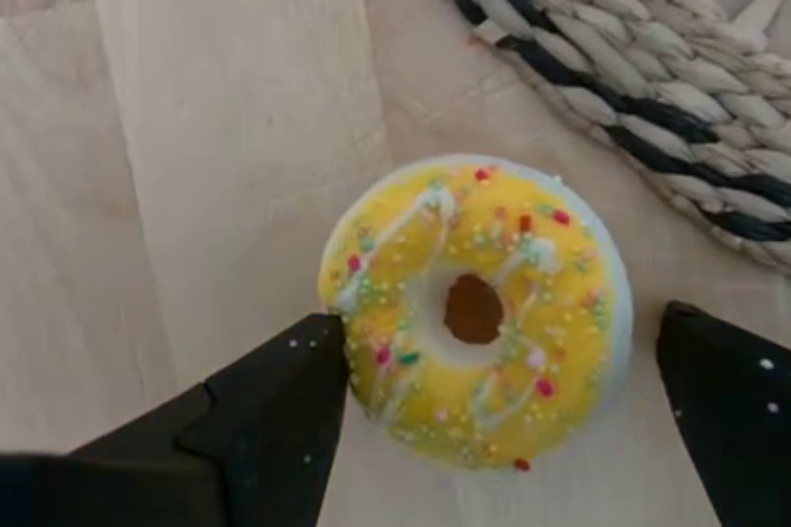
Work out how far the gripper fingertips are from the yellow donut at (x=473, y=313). Around 1.5 cm
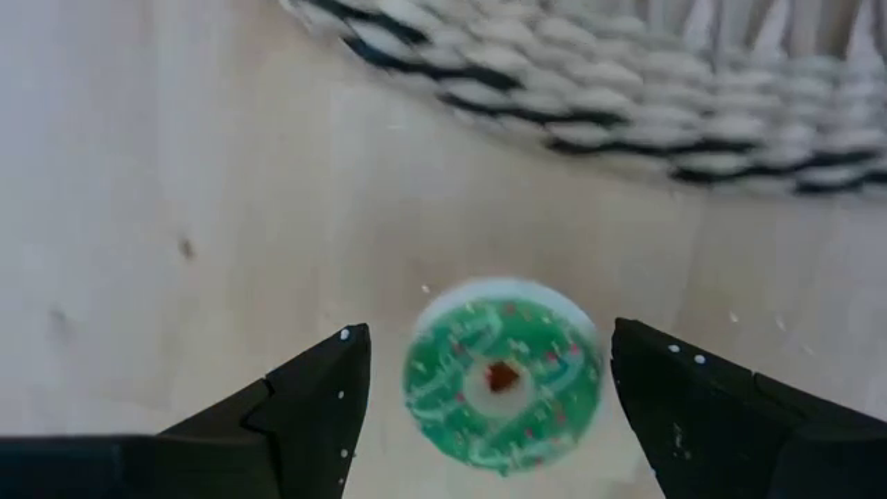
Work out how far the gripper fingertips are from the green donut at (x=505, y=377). Around 1.1 cm
